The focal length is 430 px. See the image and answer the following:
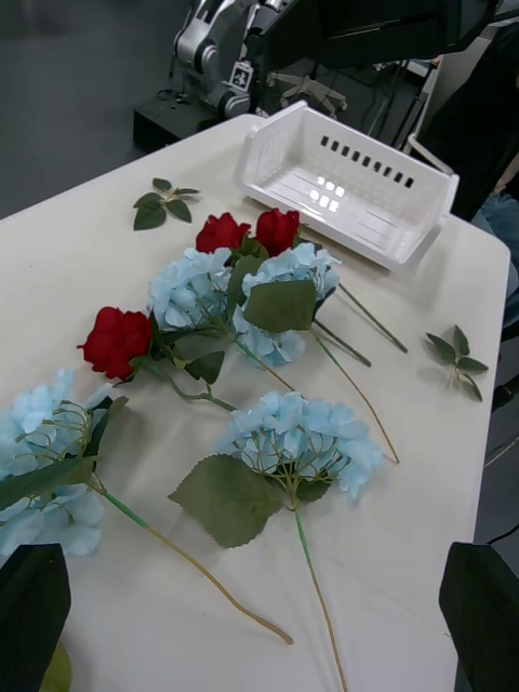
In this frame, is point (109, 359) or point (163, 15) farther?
point (163, 15)

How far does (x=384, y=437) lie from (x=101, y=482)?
329mm

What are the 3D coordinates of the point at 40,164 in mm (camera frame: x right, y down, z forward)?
(-1028, -861, 1993)

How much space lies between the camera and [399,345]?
0.643 metres

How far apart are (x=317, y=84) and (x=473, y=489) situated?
12.344 ft

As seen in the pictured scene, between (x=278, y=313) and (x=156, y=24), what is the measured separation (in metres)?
4.431

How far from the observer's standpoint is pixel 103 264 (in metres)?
0.587

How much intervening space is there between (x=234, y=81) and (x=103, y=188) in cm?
154.8

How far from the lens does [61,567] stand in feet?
0.337

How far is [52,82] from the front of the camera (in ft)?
8.335

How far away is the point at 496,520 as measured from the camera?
1.423 metres

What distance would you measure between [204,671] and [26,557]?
315 mm

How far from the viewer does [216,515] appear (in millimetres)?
390

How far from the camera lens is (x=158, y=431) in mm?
449

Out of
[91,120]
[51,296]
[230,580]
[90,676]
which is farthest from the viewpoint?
[91,120]

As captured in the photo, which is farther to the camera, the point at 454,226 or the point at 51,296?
the point at 454,226

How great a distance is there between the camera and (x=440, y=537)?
45.6 centimetres

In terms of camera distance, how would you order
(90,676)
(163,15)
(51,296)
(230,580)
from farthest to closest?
(163,15)
(51,296)
(230,580)
(90,676)

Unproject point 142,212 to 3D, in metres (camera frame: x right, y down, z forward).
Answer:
(-0.184, -0.214, 0.677)

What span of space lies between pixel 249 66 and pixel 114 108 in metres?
1.095

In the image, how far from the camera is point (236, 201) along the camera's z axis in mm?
782

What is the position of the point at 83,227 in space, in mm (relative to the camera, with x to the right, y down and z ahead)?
(-257, -176, 626)
